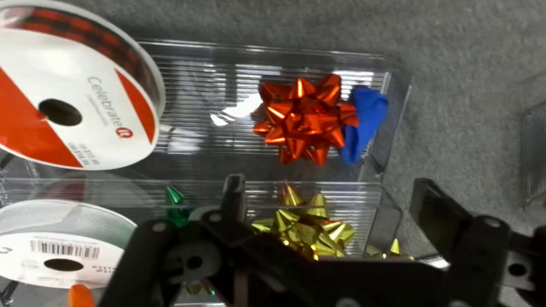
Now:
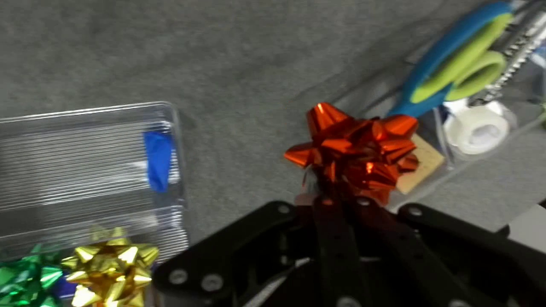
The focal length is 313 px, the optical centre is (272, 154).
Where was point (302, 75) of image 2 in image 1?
[543, 53]
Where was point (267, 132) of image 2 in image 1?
[475, 118]
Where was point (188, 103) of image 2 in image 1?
[411, 64]
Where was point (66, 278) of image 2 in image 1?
hidden
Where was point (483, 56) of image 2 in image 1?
out of view
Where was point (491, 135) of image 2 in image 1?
out of view
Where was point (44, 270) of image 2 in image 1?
hidden
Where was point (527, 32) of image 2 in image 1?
out of view
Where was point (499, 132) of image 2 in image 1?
out of view
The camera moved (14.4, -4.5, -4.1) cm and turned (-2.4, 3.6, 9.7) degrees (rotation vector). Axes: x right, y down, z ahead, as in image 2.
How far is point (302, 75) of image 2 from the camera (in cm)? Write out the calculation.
Match in image 1: (543, 53)
Lens distortion: small
Without the rotation = (543, 53) rotated by (2.4, -3.6, -9.7) degrees = (494, 2)
Disparity in x = 494 − 302 = 192 px
Pixels from centre = 494 − 272 = 222 px
Depth = (focal length × move right − pixels from centre × move ahead) ÷ disparity = (313 × 14.4 − 222 × (-4.1)) ÷ 192 = (4507.2 − (-910.2)) ÷ 192 = 5417.4 ÷ 192 = 28.2 cm
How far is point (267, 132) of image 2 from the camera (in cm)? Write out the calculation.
Match in image 1: (475, 118)
Lens distortion: small
Without the rotation = (475, 118) rotated by (2.4, -3.6, -9.7) degrees = (440, 75)
Disparity in x = 440 − 267 = 173 px
Pixels from centre = 440 − 272 = 168 px
Depth = (focal length × move right − pixels from centre × move ahead) ÷ disparity = (313 × 14.4 − 168 × (-4.1)) ÷ 173 = (4507.2 − (-688.8)) ÷ 173 = 5196 ÷ 173 = 30.0 cm
